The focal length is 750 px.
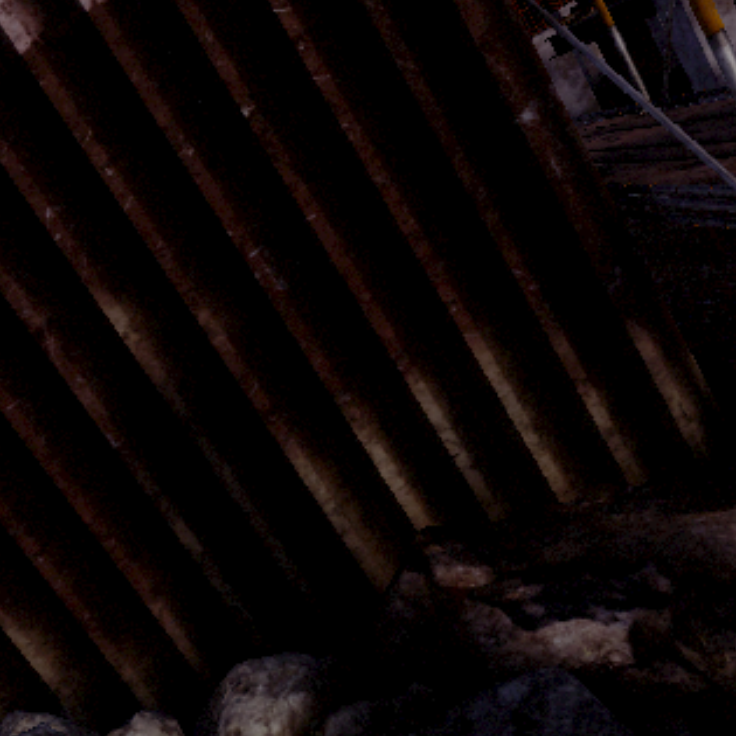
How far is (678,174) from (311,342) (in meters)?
2.73

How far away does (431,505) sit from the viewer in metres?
5.67

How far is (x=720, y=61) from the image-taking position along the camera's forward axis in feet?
12.2

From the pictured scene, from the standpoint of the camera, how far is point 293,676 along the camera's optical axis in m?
4.65

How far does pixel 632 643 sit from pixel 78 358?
3.86 meters

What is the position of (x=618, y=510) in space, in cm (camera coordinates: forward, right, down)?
(549, 171, 99)

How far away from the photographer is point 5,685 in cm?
555

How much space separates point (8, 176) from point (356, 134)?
7.52ft

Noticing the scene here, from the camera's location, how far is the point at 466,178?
16.5 feet

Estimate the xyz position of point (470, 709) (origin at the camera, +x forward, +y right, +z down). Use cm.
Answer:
(406, 51, 178)

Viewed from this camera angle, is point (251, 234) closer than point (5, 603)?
Yes

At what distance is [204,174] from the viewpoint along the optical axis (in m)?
4.78

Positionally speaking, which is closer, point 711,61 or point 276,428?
point 276,428

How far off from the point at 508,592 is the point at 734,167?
304cm

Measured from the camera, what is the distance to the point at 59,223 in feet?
15.5

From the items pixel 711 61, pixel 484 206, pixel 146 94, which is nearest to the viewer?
pixel 146 94

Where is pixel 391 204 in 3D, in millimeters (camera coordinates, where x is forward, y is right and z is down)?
(5007, 133, -1100)

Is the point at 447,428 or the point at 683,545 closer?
the point at 683,545

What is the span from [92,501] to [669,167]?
15.8 ft

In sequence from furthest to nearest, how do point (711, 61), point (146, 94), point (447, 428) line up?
point (711, 61) → point (447, 428) → point (146, 94)

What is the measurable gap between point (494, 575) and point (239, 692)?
1866 mm

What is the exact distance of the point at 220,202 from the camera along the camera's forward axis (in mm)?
4837

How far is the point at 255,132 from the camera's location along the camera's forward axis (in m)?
4.76
